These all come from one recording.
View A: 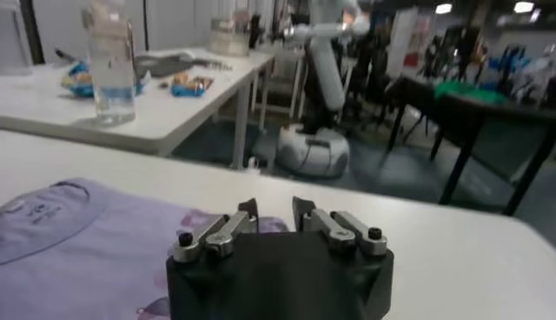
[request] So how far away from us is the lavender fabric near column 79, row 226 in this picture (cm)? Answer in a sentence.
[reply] The photo places the lavender fabric near column 79, row 226 at a depth of 27 cm.
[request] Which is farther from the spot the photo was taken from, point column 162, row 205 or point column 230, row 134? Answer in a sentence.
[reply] Measured from the camera, the farther of point column 162, row 205 and point column 230, row 134 is point column 230, row 134.
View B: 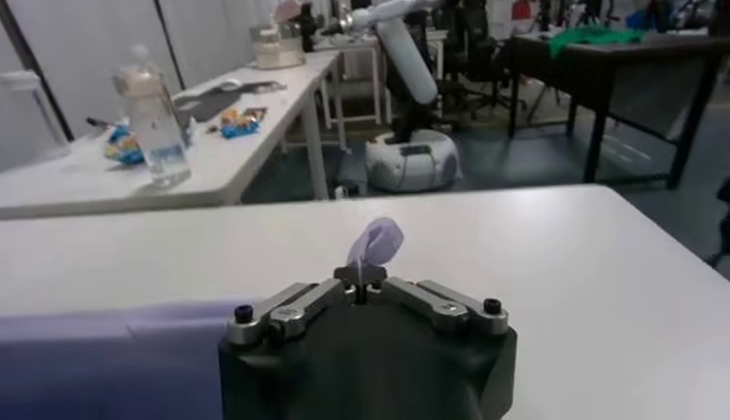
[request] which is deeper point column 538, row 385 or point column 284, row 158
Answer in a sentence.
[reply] When point column 538, row 385 and point column 284, row 158 are compared by camera distance, the farther is point column 284, row 158.
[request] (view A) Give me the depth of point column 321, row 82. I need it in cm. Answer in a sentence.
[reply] The distance from the camera to point column 321, row 82 is 202 cm.
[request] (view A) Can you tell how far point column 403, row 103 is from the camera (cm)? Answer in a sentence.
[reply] From the lens, point column 403, row 103 is about 272 cm away.
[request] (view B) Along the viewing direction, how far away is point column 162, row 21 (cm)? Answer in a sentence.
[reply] The distance between the lens and point column 162, row 21 is 272 cm.
